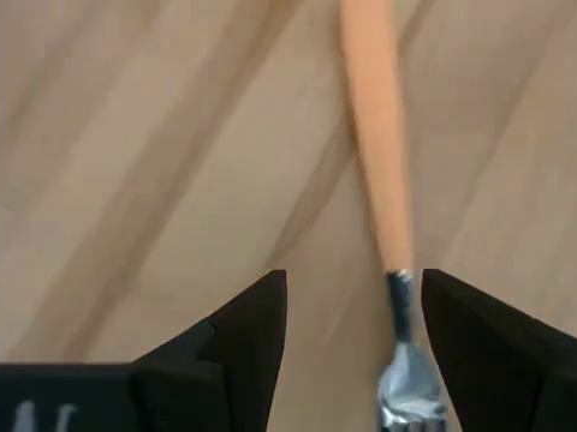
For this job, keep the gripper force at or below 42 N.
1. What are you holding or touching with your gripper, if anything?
A utensil with a metal head is between my fingers, but I can't tell whether they are touching it.
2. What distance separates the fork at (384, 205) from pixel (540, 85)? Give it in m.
Around 0.079 metres, point to point.
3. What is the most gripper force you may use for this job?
I may use at most 42 N.
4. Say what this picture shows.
It shows a fork-like utensil with an orange-tan handle on a wooden surface, with black gripper fingers on either side of its metal end.
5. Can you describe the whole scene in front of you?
A utensil with an orange-tan handle, a dark band and a shiny metal head lies on a light wooden surface with darker grain streaks. My two black gripper fingers are at the bottom of the view, with the metal end of the utensil between them. The picture is somewhat blurry.
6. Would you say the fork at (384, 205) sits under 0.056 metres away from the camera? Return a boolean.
False
